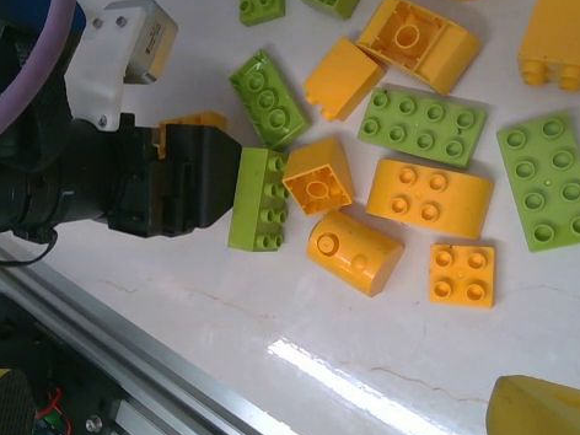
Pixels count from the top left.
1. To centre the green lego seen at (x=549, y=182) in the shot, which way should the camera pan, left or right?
Right
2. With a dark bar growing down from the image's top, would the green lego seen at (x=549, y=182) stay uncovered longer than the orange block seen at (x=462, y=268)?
No
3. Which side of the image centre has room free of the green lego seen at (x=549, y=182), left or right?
Left
